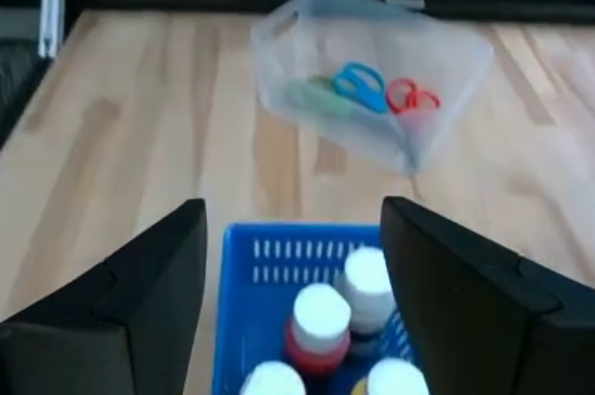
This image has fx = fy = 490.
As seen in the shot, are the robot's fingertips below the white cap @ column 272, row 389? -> No
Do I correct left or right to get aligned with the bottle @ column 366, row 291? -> right
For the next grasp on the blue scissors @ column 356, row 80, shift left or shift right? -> right
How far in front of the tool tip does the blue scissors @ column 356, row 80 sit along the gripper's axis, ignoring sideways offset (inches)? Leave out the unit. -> 16.1
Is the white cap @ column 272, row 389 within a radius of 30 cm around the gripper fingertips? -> Yes
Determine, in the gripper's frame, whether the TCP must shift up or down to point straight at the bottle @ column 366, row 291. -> down
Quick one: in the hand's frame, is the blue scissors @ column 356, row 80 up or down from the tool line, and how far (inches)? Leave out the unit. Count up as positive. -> -2.5
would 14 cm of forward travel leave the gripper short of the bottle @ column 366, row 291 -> No
